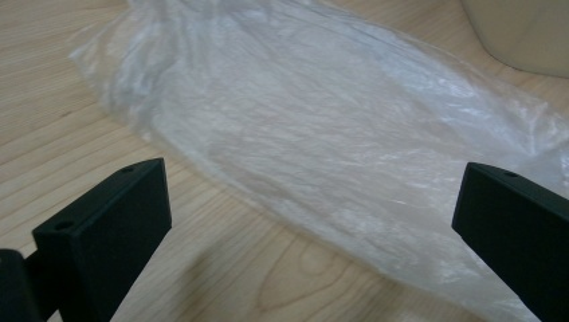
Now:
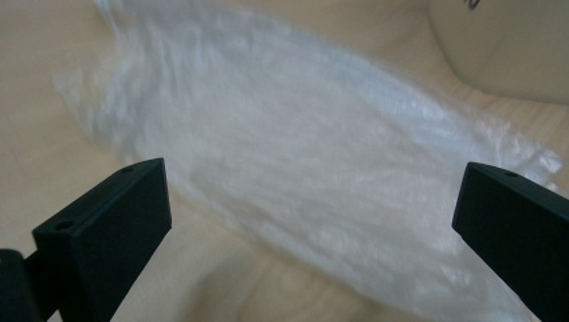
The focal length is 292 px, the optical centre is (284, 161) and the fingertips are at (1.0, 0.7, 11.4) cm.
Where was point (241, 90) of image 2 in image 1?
[260, 62]
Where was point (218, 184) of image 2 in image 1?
[236, 158]
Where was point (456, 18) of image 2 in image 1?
out of view
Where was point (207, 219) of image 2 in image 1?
[225, 193]
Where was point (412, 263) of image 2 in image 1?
[438, 244]
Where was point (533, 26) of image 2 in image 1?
out of view
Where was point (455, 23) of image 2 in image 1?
out of view
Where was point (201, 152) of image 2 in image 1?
[219, 125]
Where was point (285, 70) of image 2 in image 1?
[305, 42]
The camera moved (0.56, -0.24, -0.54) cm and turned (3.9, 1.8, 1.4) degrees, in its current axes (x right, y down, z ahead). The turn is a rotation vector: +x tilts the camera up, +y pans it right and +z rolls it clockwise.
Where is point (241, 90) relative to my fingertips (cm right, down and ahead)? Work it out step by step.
In image 1: (260, 62)
Lens distortion: small
With the camera's turn undone = (260, 62) rotated by (-3.9, -1.8, -1.4) degrees = (249, 84)
Shift in x = 249 - 241 = 8 px, too small to triangulate
Estimated depth ≈ 18.6 cm
Right of the camera = (x - centre x) × depth / focal length = (241 - 284) × 18.6 / 292 = -2.7 cm
Down from the camera = (y - centre y) × depth / focal length = (90 - 161) × 18.6 / 292 = -4.5 cm
From the fingertips = (right, down, depth) - fingertips = (-2.7, -4.5, 18.6) - (1.0, 0.7, 11.4) = (-3.7, -5.2, 7.2) cm
Would closing now pinch that exact spot? no
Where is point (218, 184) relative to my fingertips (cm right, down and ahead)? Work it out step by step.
In image 1: (236, 158)
Lens distortion: small
With the camera's turn undone = (236, 158) rotated by (-3.9, -1.8, -1.4) degrees = (227, 179)
Shift in x = 227 - 218 = 9 px, too small to triangulate
Estimated depth ≈ 14.0 cm
Right of the camera = (x - centre x) × depth / focal length = (218 - 284) × 14.0 / 292 = -3.2 cm
Down from the camera = (y - centre y) × depth / focal length = (184 - 161) × 14.0 / 292 = 1.1 cm
From the fingertips = (right, down, depth) - fingertips = (-3.2, 1.1, 14.0) - (1.0, 0.7, 11.4) = (-4.2, 0.4, 2.6) cm
Would closing now pinch that exact spot? no
